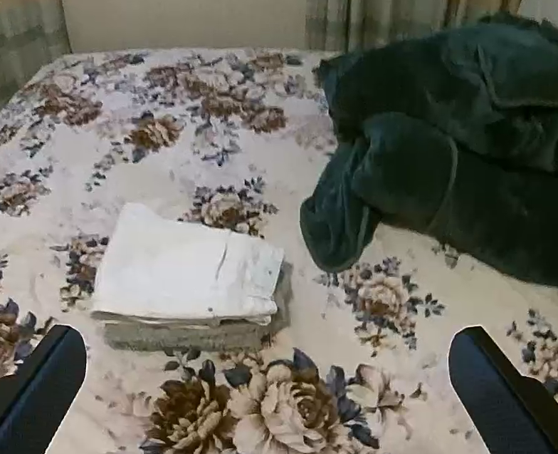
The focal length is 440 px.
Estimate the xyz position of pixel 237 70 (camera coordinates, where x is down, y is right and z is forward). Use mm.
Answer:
(-525, -139, 1407)

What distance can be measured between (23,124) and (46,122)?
94 millimetres

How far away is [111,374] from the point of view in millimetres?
657

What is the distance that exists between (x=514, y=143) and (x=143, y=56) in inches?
51.91

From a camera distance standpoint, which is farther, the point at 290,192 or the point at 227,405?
the point at 290,192

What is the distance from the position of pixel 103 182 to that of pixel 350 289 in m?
0.63

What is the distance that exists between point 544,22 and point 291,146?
3.427 feet

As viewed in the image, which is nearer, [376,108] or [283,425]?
[283,425]

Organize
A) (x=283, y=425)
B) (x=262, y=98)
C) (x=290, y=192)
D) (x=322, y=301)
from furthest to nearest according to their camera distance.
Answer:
1. (x=262, y=98)
2. (x=290, y=192)
3. (x=322, y=301)
4. (x=283, y=425)

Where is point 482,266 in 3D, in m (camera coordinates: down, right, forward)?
(0.086, 0.423, 0.836)

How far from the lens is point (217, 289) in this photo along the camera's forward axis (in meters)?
0.69

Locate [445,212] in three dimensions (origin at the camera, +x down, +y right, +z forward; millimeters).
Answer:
(-25, 325, 810)

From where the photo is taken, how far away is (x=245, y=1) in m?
1.59

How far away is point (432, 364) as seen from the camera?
68.8 cm

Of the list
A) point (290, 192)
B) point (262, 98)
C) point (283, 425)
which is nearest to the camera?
point (283, 425)

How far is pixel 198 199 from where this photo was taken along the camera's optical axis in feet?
3.16

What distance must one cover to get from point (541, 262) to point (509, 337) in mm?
183

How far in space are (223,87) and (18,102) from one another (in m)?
0.76

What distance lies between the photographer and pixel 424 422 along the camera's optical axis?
0.61 metres

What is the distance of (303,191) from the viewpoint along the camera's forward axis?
993 millimetres

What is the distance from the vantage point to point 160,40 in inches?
67.74

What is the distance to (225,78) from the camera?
137.2 centimetres

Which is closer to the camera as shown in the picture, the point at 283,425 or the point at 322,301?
the point at 283,425
